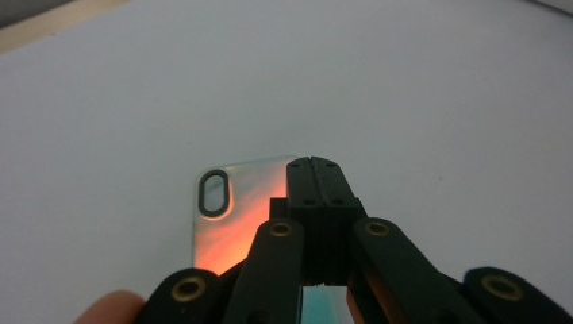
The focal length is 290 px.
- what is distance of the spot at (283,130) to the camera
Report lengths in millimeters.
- 218 millimeters
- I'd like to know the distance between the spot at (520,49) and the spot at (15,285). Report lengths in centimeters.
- 40.7 centimeters
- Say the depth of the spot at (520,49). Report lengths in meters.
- 0.257 meters
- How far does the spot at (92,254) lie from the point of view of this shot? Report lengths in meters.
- 0.172 meters
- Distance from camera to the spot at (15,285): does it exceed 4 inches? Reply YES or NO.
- YES
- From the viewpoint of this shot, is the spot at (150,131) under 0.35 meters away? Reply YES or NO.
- YES
